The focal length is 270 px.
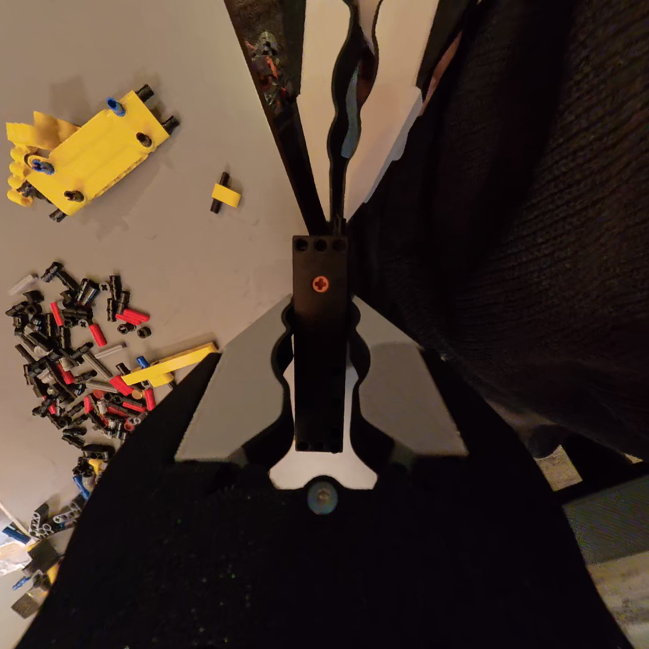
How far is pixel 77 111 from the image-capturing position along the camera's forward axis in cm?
15.6

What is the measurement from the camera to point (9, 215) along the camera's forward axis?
0.175 meters

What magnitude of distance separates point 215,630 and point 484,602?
0.127 ft

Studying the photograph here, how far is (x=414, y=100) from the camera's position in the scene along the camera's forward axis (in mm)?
120

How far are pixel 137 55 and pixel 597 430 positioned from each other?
1.197ft

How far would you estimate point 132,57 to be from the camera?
0.482ft

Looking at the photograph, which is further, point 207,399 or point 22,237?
point 22,237

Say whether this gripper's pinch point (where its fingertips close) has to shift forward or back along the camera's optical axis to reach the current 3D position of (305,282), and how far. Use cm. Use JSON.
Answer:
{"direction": "back", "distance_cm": 3.6}

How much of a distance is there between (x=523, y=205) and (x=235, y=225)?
16.2 cm

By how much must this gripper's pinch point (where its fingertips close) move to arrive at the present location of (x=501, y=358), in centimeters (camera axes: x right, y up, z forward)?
(12.4, -3.8, 3.8)

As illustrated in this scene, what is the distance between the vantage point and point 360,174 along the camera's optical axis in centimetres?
13.7

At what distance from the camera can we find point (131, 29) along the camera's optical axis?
144mm

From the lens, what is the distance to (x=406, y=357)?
3.63 inches

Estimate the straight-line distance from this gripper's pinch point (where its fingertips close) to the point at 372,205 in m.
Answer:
0.140

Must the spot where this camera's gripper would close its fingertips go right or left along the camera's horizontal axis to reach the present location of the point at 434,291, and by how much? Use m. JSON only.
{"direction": "right", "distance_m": 0.085}

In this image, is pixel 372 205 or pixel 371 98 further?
pixel 372 205

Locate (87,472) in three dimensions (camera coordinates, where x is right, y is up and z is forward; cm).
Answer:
(-19.2, -12.0, 22.1)

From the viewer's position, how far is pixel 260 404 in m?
0.075

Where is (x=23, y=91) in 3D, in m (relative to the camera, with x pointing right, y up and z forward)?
(-0.171, 0.133, 0.155)

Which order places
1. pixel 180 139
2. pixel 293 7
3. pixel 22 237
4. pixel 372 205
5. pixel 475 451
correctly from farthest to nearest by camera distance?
1. pixel 372 205
2. pixel 22 237
3. pixel 180 139
4. pixel 293 7
5. pixel 475 451

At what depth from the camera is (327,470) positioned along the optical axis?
0.688 feet

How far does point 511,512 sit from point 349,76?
18.7cm

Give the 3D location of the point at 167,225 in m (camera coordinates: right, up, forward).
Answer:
(-0.098, 0.061, 0.170)

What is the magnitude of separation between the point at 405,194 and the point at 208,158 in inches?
5.86

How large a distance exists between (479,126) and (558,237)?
0.081 meters

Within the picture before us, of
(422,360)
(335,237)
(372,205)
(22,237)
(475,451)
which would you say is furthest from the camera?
(372,205)

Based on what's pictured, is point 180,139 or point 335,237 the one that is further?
point 180,139
